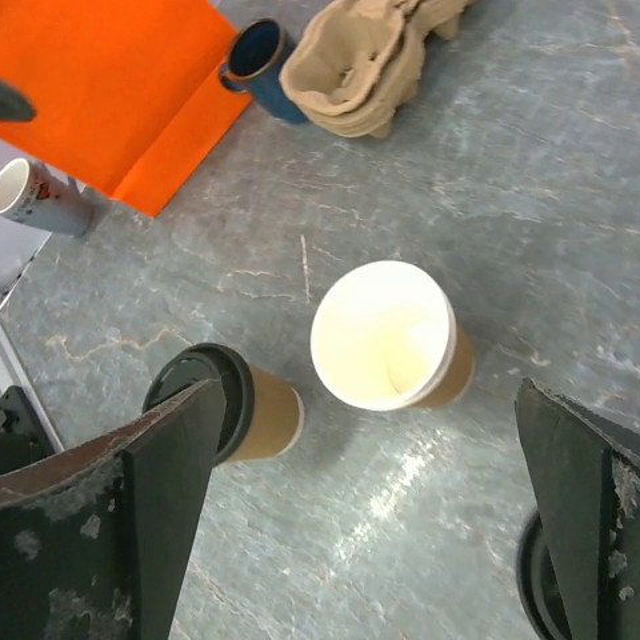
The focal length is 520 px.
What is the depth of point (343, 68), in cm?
46.9
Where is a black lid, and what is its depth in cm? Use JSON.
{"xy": [208, 360], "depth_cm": 35.4}
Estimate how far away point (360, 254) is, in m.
0.452
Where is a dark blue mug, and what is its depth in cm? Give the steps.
Location: (262, 47)
Endpoints: (258, 102), (294, 40)
Apparent size = sqrt((294 - 258)^2 + (102 - 40)^2) = 72 px
True size: about 6.5 cm
Distance = focal length * true size / apparent size = 520 * 6.5 / 72 = 46.9 cm
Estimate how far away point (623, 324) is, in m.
0.345
